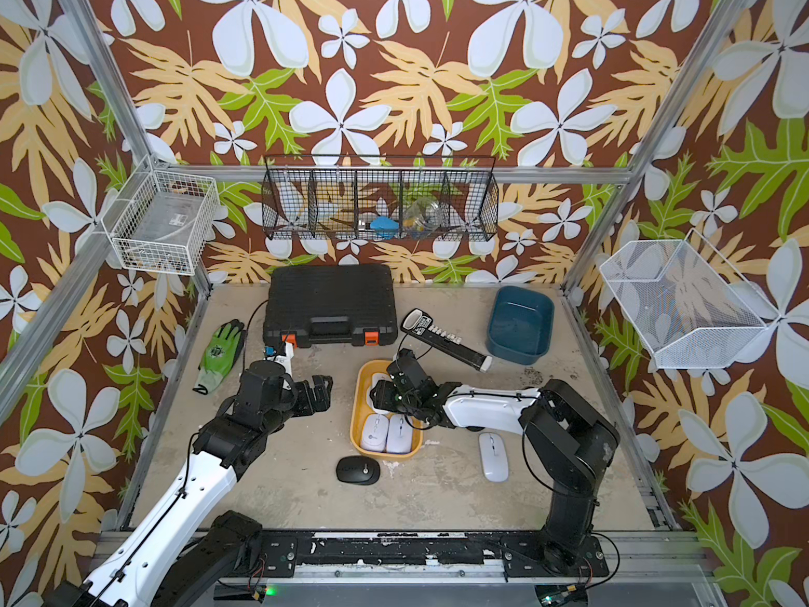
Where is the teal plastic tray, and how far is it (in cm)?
(522, 318), 116.7 cm
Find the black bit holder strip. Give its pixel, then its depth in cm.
(417, 321), 112.2 cm
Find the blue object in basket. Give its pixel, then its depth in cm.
(386, 227), 95.7 cm
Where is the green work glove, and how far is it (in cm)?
(227, 343), 106.4 cm
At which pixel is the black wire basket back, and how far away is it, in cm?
(319, 198), 99.4 cm
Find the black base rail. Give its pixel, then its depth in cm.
(335, 554), 76.6 cm
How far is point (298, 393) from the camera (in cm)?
68.8
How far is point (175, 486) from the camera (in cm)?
48.3
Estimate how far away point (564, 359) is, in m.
1.055
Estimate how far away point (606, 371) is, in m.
1.085
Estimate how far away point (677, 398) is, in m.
0.827
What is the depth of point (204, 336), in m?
1.112
